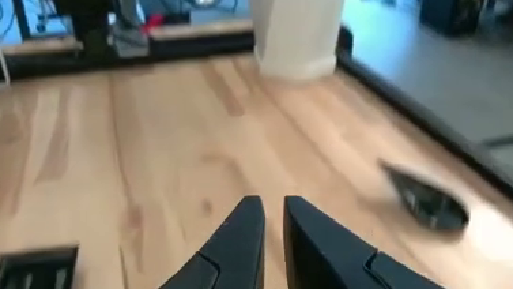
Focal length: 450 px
The small dark plate @ column 29, row 285 sits 28.7 centimetres from the gripper's fingertips.
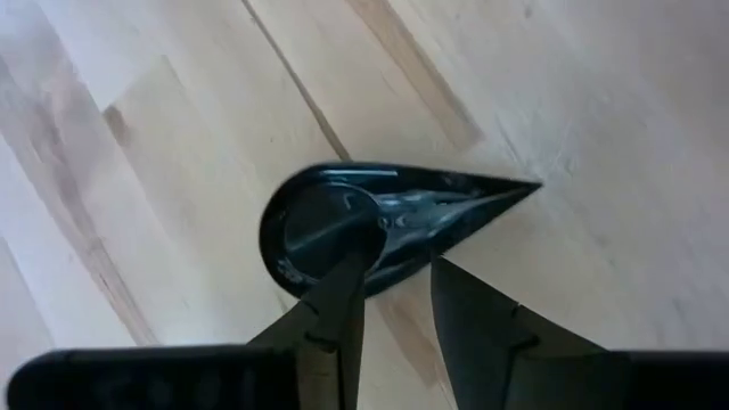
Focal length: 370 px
The glossy black teardrop plate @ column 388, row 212 sits 2.1 centimetres from the gripper's fingertips.
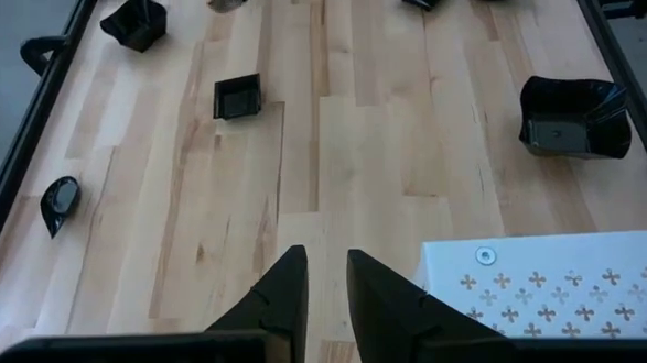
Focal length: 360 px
The glossy black teardrop-shaped mini plate @ column 63, row 194 sits 44.9 centimetres from the gripper's fingertips.
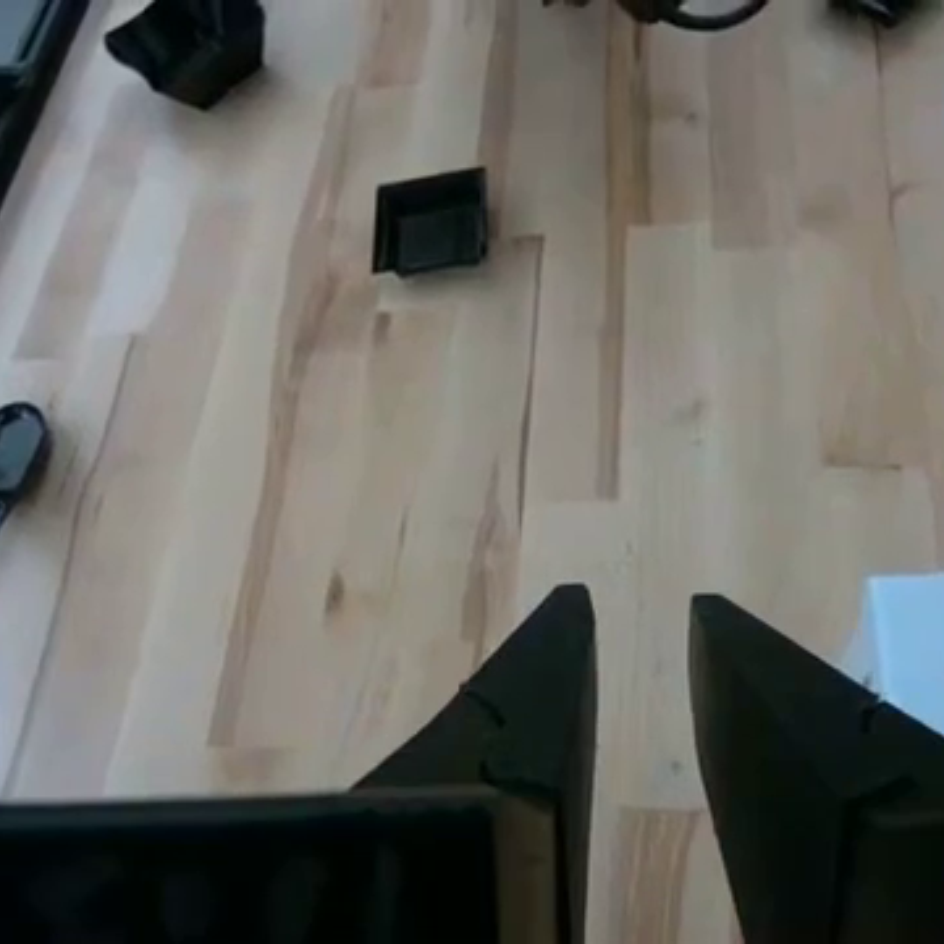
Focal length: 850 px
The glossy black teardrop-shaped mini plate @ column 6, row 444 sits 44.9 centimetres from the gripper's fingertips.
